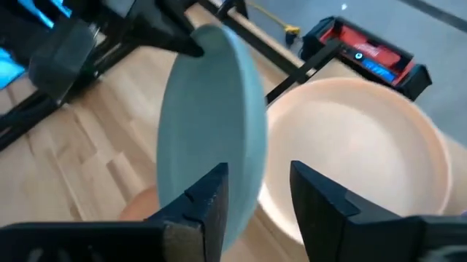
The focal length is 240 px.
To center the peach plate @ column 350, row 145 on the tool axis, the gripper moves 11.7 cm to the right and 5.4 cm down.
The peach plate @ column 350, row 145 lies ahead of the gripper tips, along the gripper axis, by 15.0 cm.
